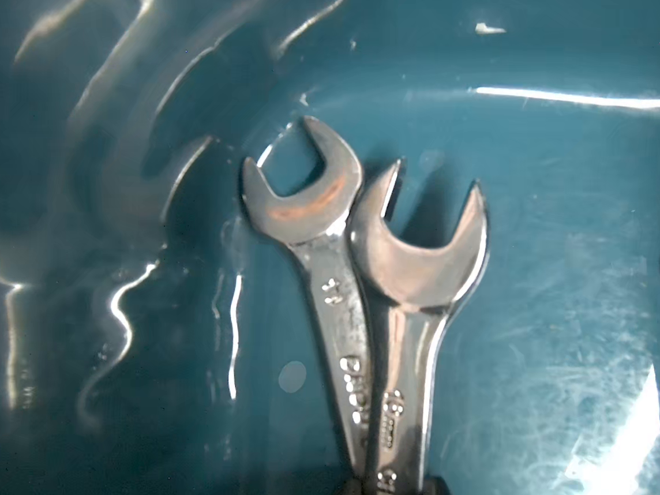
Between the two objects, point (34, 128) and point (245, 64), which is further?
point (245, 64)

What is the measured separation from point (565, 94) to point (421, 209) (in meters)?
0.045

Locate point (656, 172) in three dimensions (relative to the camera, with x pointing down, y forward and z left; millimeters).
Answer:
(-18, 87, -82)

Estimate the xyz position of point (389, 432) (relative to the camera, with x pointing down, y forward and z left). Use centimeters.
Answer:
(3.9, 8.4, -1.4)

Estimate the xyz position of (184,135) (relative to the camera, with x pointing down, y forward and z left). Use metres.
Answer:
(-0.024, 0.099, 0.032)

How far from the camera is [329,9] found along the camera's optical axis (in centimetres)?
9.2

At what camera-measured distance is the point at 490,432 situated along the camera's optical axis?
88 mm

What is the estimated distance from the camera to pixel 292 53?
3.76 inches

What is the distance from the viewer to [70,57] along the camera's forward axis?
7.3 cm

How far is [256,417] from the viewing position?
3.96 inches

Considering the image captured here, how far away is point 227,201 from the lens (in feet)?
0.341

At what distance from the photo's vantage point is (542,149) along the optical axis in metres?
0.093

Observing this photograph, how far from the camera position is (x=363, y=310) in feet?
0.313

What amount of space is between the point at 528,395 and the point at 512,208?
1.74 inches

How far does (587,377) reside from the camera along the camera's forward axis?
0.085 meters

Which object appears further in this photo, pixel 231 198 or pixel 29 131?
pixel 231 198

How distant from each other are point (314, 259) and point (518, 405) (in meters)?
0.061

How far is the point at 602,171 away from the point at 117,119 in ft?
0.357

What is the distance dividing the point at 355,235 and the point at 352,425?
0.043 m

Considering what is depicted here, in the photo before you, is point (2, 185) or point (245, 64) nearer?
point (2, 185)

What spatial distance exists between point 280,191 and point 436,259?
43mm
